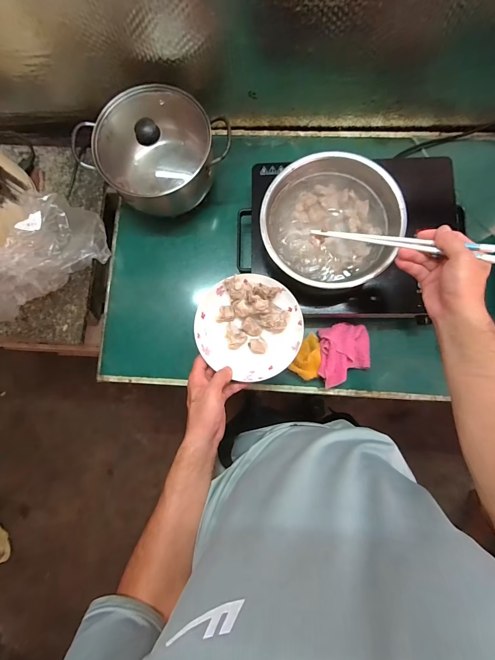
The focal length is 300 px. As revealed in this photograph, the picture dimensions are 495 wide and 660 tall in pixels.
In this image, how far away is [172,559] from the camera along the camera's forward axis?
370 mm

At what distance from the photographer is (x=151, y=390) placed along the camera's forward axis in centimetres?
136.8

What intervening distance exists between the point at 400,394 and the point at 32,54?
38.54 inches

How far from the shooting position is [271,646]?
17.4 cm

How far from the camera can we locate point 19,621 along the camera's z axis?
1.479m

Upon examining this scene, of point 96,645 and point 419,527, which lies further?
point 96,645

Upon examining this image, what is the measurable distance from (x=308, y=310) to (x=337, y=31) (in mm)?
465

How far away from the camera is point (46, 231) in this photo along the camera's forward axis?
56.0cm

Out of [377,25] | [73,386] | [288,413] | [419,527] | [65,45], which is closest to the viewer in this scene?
[419,527]

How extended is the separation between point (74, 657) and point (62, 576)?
1703mm

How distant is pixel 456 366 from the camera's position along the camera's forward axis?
1.212ft

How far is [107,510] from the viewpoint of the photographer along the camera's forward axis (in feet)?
4.902

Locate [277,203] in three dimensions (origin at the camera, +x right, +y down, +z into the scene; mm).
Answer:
(54, -229, 541)

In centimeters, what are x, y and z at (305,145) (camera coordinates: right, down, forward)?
(13.3, -42.6, 68.7)

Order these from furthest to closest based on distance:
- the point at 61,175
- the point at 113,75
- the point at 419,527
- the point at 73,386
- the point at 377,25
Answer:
the point at 73,386
the point at 61,175
the point at 113,75
the point at 377,25
the point at 419,527

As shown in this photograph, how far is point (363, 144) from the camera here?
69.2 cm

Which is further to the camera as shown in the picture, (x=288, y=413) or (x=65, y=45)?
(x=288, y=413)

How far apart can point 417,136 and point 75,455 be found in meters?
1.882

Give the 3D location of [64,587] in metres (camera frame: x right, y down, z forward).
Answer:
(-0.903, 1.271, 1.472)

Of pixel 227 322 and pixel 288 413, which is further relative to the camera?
pixel 288 413

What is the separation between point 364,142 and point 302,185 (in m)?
0.262

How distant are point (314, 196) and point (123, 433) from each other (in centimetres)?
146.6

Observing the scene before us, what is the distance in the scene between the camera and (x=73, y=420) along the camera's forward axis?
60.83 inches
